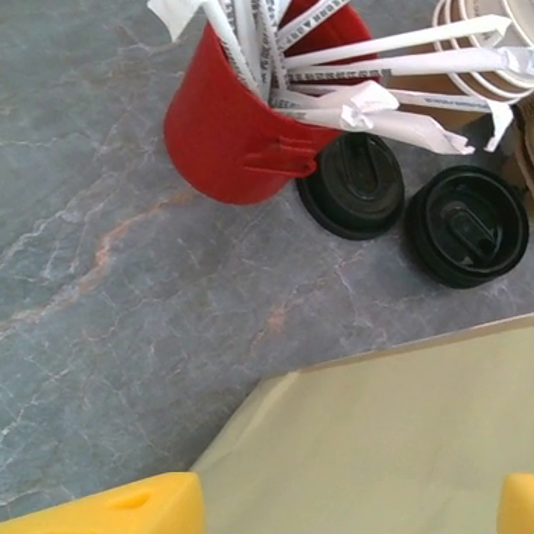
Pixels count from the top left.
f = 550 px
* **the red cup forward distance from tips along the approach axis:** 24 cm
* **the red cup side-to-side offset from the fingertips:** Left by 7 cm
